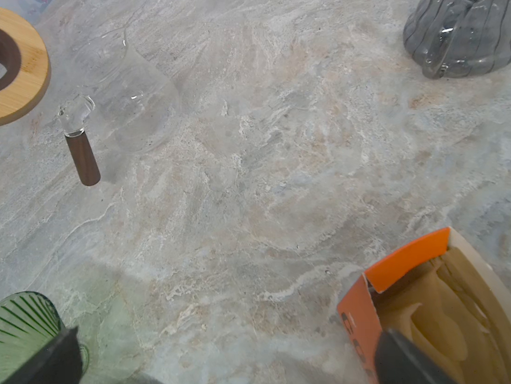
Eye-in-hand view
Is the gripper to the left of the orange box at pixel column 491, row 289 in the image? Write 1 for yes and 0 for no. 1
Would the orange box at pixel column 491, row 289 remain out ahead of the end effector after it moves 3.4 cm forward? Write 1 for yes and 0 for no. 1
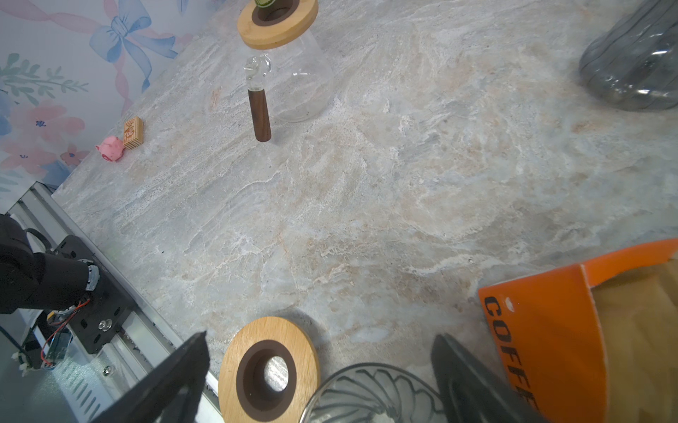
Is the gripper to the left of the orange box at pixel column 540, row 309 in the image? Write 1 for yes and 0 for no. 1
Would the orange box at pixel column 540, row 309 remain out ahead of the end effector after it moves 1.9 cm forward? Write 1 for yes and 0 for no. 1
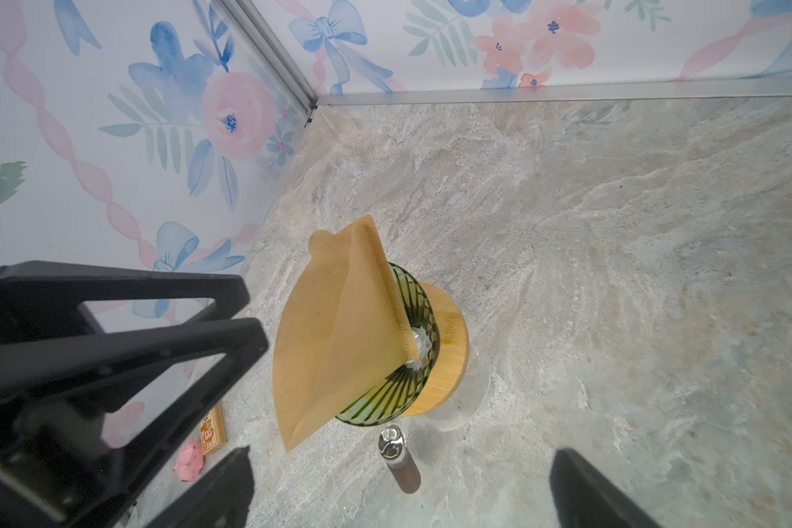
Is the gripper to the left of the brown paper coffee filter at pixel column 356, row 287 in the image? Write 1 for yes and 0 for no. 0
Would the brown paper coffee filter at pixel column 356, row 287 remain out ahead of the end effector after it moves 5 cm forward? Write 1 for yes and 0 for no. 1
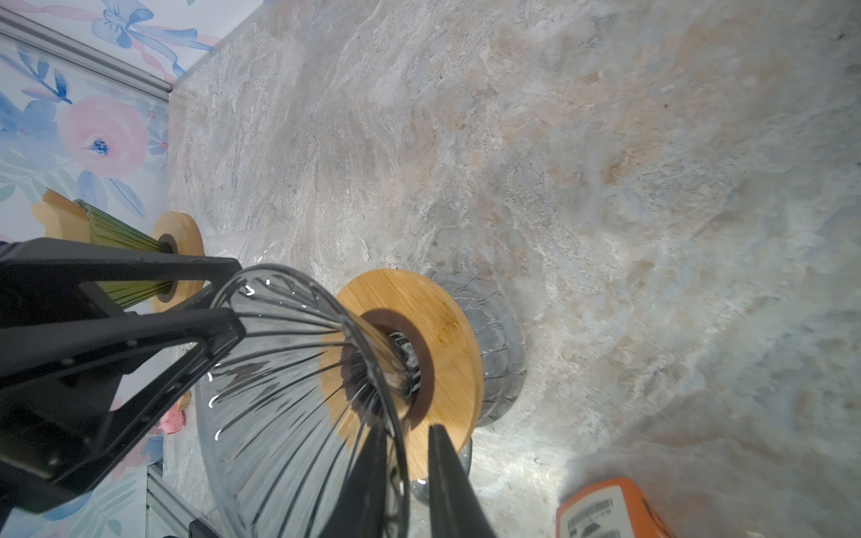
Is the gripper to the left of the white barcode sticker at pixel column 596, row 518 in the image? Write 1 for yes and 0 for no. 1
